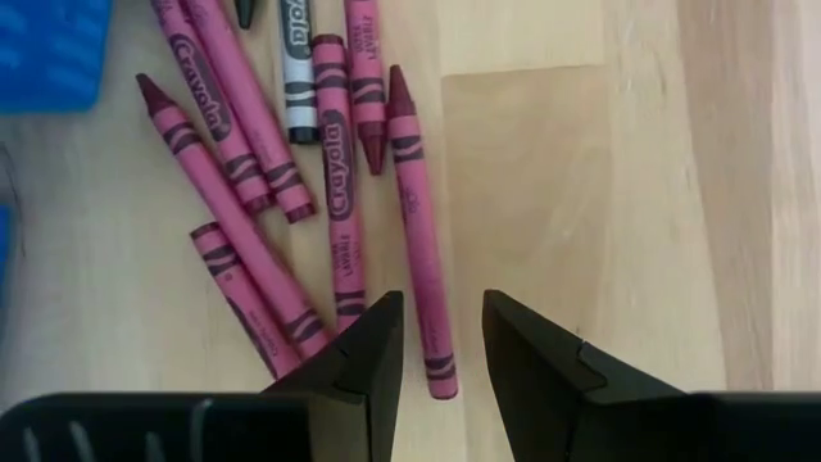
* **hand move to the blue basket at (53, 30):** 3.5 inches to the left, 2.6 inches up, 0.3 inches forward
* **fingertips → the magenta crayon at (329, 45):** 2.9 inches
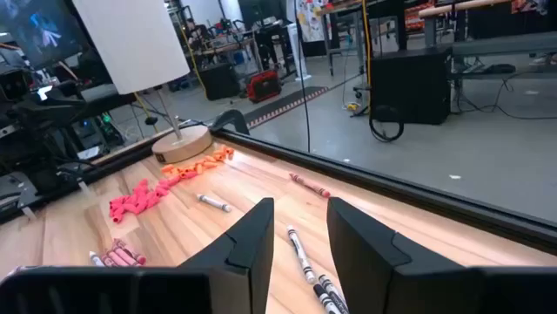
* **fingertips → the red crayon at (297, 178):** 13.1 inches
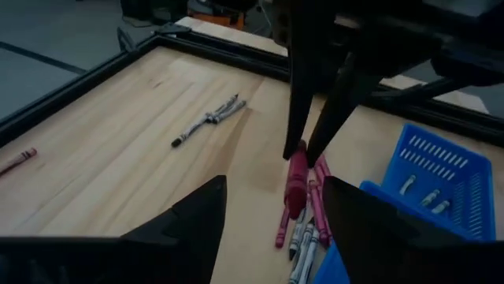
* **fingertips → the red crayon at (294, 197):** 0.4 inches
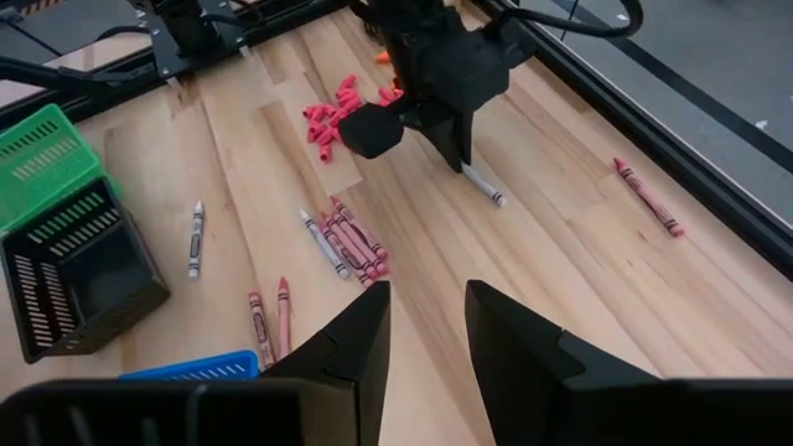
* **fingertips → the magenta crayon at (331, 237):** 11.3 inches
